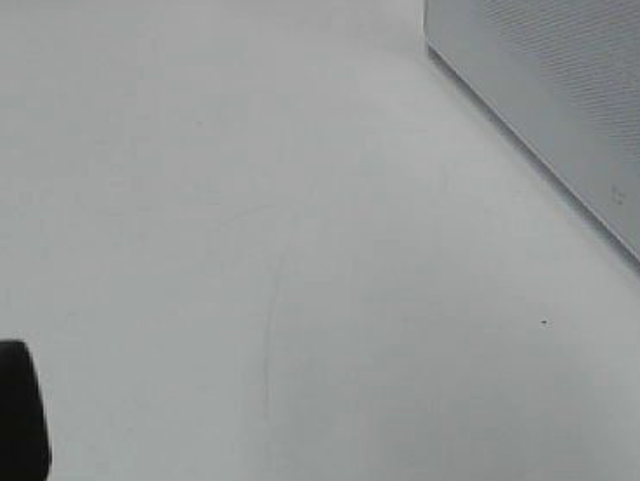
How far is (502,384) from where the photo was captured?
0.396 m

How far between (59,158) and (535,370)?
290 millimetres

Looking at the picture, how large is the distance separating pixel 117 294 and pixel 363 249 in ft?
0.414

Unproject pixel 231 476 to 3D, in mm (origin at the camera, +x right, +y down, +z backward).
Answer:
(-38, 101, -377)

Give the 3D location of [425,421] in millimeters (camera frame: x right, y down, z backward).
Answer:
(48, 81, -388)

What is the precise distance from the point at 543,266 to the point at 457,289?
0.048 metres

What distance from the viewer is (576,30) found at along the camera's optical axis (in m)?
0.396

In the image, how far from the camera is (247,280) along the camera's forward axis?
0.441m

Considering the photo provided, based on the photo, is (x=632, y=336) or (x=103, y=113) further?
(x=103, y=113)

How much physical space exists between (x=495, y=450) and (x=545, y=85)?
187 mm

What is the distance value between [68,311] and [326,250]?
0.131 m

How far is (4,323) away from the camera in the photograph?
0.433 meters

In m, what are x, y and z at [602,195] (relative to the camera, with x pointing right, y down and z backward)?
(0.146, -0.023, -0.434)

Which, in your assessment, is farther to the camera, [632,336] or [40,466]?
[632,336]

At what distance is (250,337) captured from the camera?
42.0 cm

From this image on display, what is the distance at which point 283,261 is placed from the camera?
1.469 feet

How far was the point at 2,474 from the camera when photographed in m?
0.114

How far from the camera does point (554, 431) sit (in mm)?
381

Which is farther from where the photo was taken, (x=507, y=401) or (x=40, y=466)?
(x=507, y=401)

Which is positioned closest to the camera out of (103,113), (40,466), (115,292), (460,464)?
(40,466)

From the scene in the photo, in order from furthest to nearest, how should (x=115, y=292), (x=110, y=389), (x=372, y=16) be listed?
(x=372, y=16), (x=115, y=292), (x=110, y=389)

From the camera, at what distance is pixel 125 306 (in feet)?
1.428
